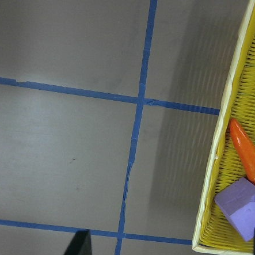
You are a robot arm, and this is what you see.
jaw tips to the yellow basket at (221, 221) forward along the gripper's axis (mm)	278
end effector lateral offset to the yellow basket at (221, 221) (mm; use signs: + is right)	105
